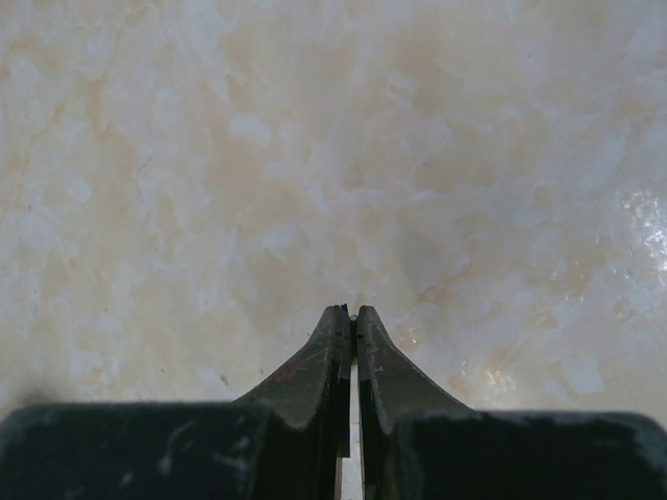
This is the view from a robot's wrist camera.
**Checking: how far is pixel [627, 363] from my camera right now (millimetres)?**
165 millimetres

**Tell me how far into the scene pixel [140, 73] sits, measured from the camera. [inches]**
10.3 inches

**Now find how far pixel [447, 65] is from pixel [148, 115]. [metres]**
0.168 metres

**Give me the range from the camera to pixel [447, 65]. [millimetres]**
187 millimetres

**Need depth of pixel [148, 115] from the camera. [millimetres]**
260 millimetres

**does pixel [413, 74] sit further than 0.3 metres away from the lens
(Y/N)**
N

